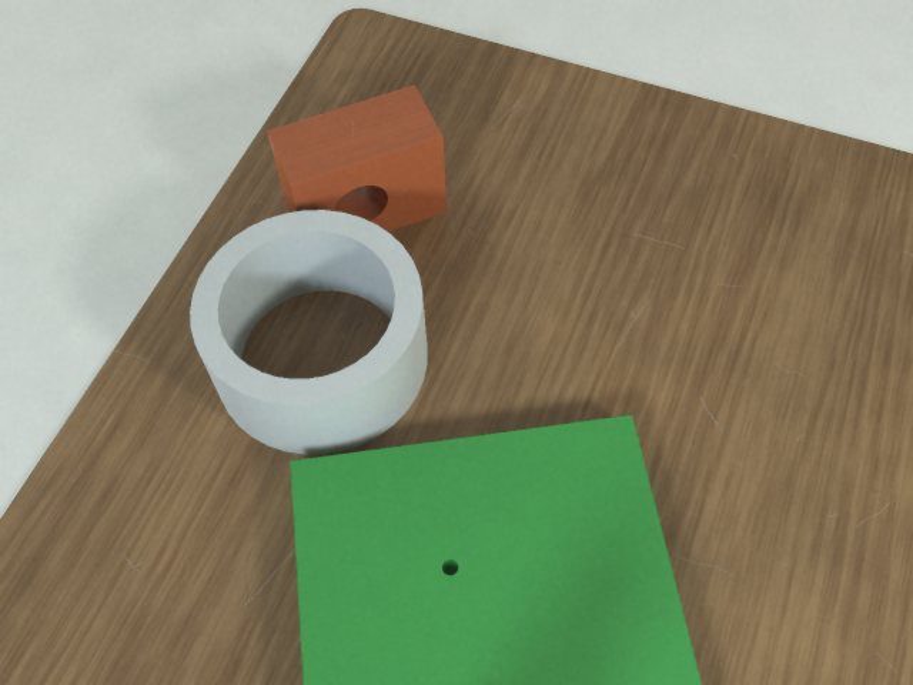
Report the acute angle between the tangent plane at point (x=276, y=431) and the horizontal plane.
about 90 deg
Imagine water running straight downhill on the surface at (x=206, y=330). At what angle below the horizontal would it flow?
about 0 deg
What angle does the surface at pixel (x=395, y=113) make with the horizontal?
about 0 deg
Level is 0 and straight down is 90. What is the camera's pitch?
about 59 deg
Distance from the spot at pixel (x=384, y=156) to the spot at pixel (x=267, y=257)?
about 3 in
